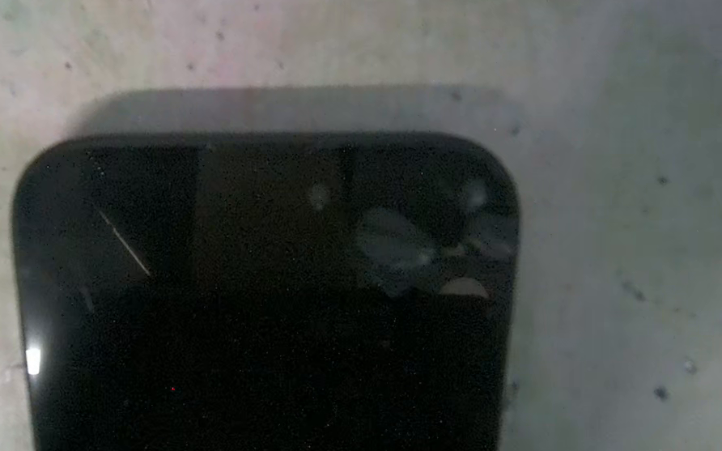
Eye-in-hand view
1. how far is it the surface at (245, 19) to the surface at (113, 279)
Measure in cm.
4.0
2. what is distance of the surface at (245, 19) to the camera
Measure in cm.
7.8
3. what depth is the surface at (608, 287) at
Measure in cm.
9.9
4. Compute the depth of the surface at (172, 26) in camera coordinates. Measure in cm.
7.6
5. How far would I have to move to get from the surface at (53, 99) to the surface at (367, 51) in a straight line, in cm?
4.8
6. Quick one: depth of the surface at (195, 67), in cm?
7.8
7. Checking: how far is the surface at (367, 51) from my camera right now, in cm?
8.3
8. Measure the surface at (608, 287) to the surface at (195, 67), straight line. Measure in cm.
7.4
